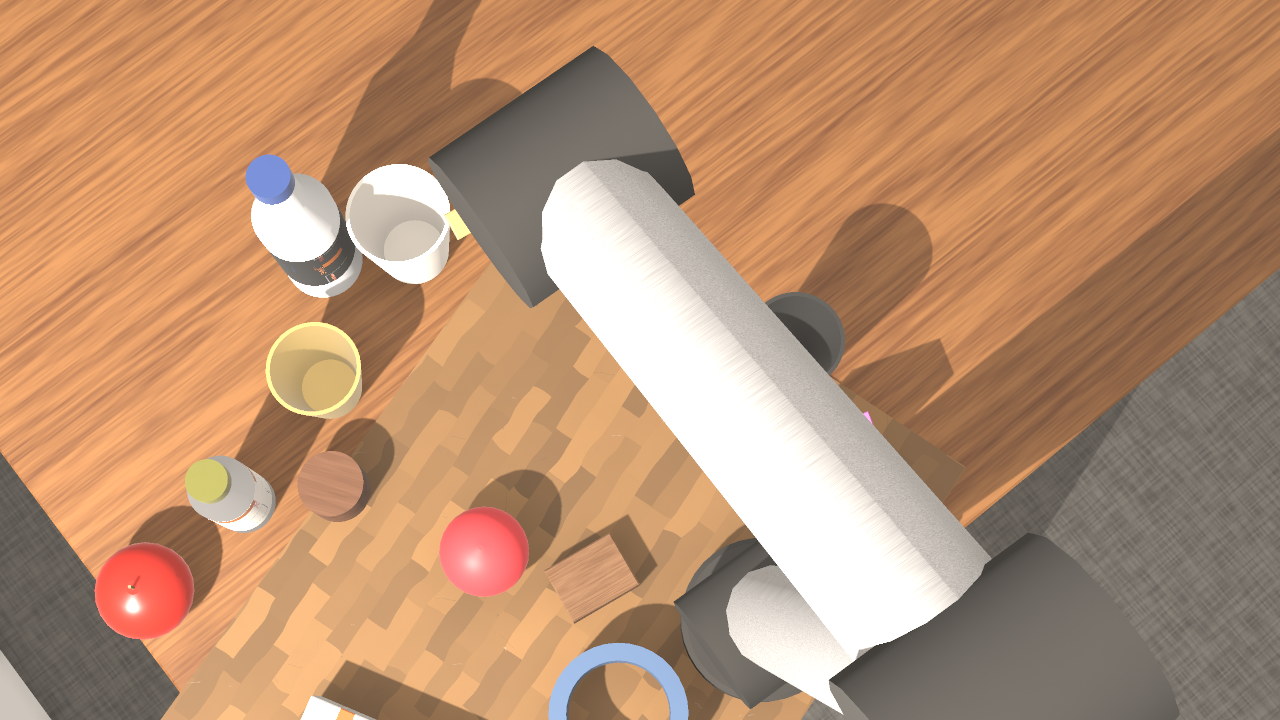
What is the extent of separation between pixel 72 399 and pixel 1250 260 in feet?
3.044

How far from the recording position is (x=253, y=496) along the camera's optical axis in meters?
1.359

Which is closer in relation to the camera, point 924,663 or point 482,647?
point 924,663

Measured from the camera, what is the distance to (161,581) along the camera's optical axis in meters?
1.367

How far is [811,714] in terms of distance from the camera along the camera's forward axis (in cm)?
212.7

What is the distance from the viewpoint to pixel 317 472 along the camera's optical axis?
1403 mm

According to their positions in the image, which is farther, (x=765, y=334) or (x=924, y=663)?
(x=765, y=334)

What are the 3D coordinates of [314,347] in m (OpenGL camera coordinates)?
(-0.248, 0.010, -1.427)

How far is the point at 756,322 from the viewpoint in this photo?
0.830 m

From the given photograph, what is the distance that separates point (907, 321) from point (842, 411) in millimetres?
684

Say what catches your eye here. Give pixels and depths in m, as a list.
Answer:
- block (592, 578): 1.403 m
- cylinder (334, 486): 1.401 m

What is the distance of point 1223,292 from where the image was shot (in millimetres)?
1473

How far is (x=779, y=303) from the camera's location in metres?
1.370

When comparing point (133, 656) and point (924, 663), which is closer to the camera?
point (924, 663)

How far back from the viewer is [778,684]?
1.305 metres

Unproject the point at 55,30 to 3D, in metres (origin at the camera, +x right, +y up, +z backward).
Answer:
(-0.471, 0.266, -1.512)

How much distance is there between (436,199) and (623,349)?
0.580m

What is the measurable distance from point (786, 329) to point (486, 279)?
662 millimetres
